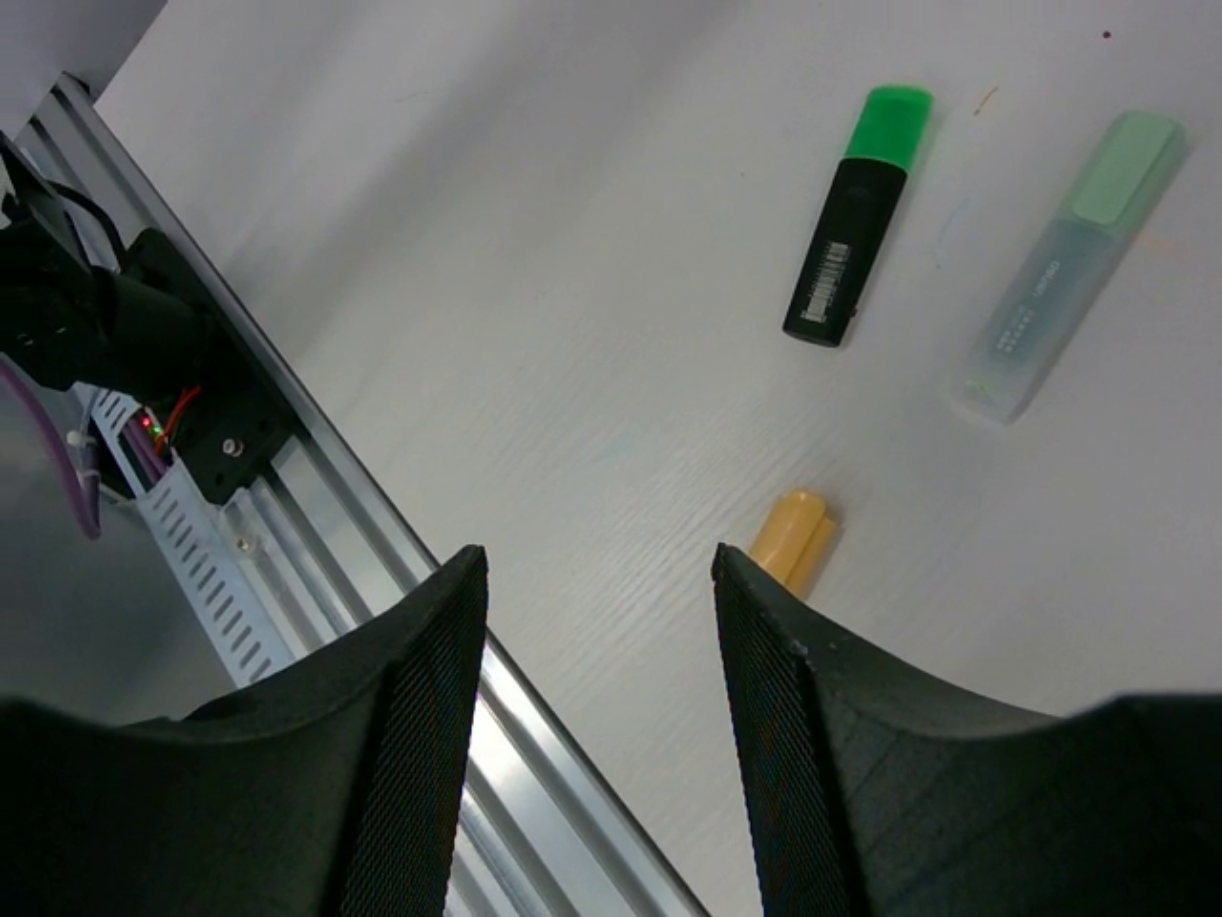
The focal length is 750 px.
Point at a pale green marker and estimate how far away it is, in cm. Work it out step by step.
Pixel: (1060, 266)
Endpoints: (976, 412), (1163, 117)
Span in the image = sqrt((1163 - 976)^2 + (412 - 117)^2) = 349 px
Actual span ≈ 11.6 cm
Distance = focal length * actual span / span in the image = 750 * 11.6 / 349 = 24.9 cm
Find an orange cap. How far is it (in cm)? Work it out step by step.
Pixel: (789, 535)
Endpoints: (765, 522), (827, 555)
Span in the image = sqrt((827 - 765)^2 + (555 - 522)^2) = 70 px
Actual span ≈ 2.6 cm
Distance = focal length * actual span / span in the image = 750 * 2.6 / 70 = 27.9 cm
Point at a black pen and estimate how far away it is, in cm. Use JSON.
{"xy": [856, 216], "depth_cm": 28.9}
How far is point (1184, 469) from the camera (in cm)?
24.4
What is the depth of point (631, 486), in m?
0.322
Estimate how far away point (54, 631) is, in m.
0.458
